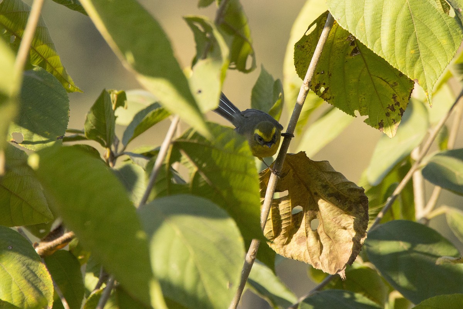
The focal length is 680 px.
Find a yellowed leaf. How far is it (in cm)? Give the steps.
Position in the image: (319, 207)
Opposite edges: (286, 156), (343, 276)
Span in the image = √((343 − 286)² + (276 − 156)²) = 133 px
Physical span ≈ 13.5 cm
Distance = focal length × physical span ÷ span in the image = 680 × 13.5 ÷ 133 = 69.0 cm
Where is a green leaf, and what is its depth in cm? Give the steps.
Position in the image: (354, 78)
Opposite edges: (303, 36), (401, 115)
Span in the image = √((401 − 303)² + (115 − 36)²) = 126 px
Physical span ≈ 13.3 cm
Distance = focal length × physical span ÷ span in the image = 680 × 13.3 ÷ 126 = 71.8 cm
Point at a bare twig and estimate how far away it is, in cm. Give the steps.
Position in the image: (160, 158)
Opposite edges: (141, 205), (176, 115)
Span in the image = √((176 − 141)² + (205 − 115)²) = 97 px
Physical span ≈ 7.6 cm
Distance = focal length × physical span ÷ span in the image = 680 × 7.6 ÷ 97 = 53.3 cm
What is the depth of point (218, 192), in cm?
55.2
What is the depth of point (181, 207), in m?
0.497
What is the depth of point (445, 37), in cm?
62.4
